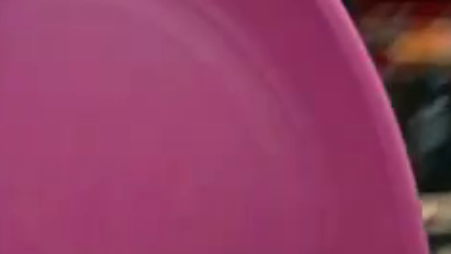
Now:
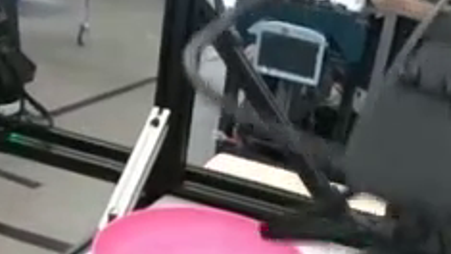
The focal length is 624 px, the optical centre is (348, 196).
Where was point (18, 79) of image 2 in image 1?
out of view
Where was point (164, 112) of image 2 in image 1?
out of view
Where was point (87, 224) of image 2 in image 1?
out of view
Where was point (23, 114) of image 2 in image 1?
out of view
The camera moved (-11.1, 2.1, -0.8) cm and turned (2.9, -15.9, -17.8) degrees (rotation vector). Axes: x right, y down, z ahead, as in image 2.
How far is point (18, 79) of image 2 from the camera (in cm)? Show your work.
Same point in image 1: out of view, so can't triangulate
Depth by eye ~ 72.3 cm
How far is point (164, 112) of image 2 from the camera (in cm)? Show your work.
Same point in image 1: out of view, so can't triangulate
Depth by eye ~ 67.8 cm
